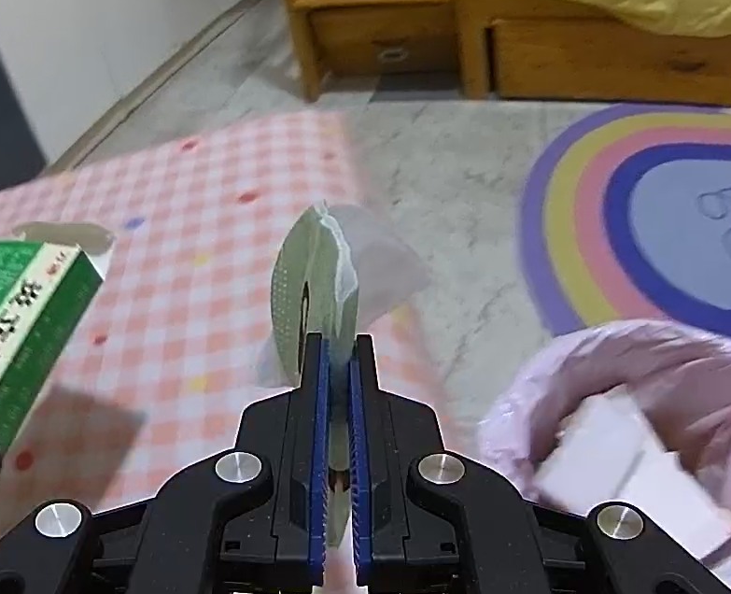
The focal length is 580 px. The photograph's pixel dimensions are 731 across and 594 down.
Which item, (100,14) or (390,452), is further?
(100,14)

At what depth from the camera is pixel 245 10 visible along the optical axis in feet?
7.254

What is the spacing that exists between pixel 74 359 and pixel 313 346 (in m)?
0.289

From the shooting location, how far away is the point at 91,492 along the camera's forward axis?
26.9 centimetres

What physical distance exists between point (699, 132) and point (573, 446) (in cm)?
97.4

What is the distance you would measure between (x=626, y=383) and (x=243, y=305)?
365mm

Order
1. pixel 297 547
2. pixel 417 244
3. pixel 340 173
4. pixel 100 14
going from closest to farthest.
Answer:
1. pixel 297 547
2. pixel 340 173
3. pixel 417 244
4. pixel 100 14

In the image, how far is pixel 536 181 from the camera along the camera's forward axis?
42.60 inches

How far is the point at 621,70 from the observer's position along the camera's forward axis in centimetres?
117.6

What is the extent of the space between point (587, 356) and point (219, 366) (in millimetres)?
318

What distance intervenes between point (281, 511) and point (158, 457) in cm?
23.3

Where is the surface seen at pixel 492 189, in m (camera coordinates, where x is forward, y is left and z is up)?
(1.091, -0.249, 0.206)

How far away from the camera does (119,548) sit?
2.79 inches

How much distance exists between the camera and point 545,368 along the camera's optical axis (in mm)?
467

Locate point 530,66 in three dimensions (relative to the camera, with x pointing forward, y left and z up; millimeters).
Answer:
(1239, -396, 529)

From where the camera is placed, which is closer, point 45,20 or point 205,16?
point 45,20

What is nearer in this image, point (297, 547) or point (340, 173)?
point (297, 547)

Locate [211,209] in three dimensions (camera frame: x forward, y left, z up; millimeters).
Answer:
(437, 121, 67)

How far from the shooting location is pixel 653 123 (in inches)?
45.60

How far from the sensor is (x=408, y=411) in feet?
0.324

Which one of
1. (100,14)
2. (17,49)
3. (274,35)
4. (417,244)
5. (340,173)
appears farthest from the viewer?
(274,35)

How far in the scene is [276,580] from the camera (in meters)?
0.071
